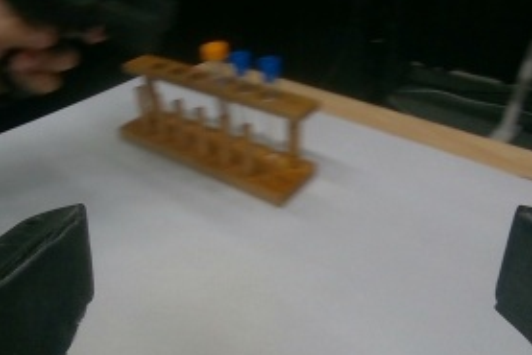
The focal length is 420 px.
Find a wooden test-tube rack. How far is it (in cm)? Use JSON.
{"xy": [267, 171], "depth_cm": 42.4}
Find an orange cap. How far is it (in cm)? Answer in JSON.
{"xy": [214, 48], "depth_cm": 40.0}
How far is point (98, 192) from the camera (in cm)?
43.1
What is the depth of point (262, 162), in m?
0.44
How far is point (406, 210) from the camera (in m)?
0.39
